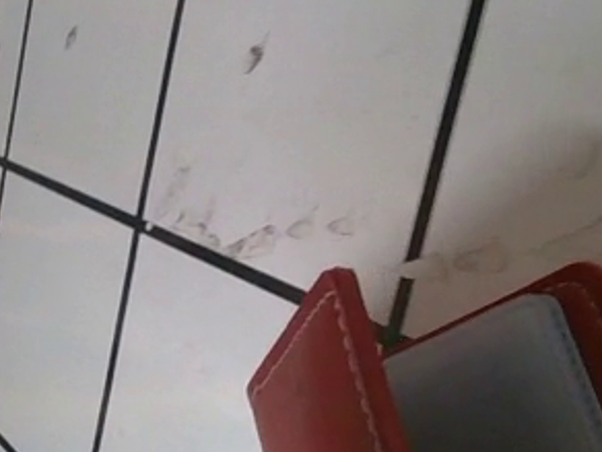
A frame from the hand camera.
the grey inner pocket at (530, 434) camera distance:
13.3 cm
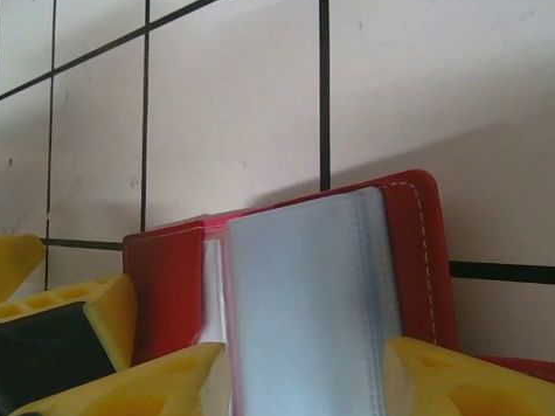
point (11, 254) camera distance:
25.3 cm
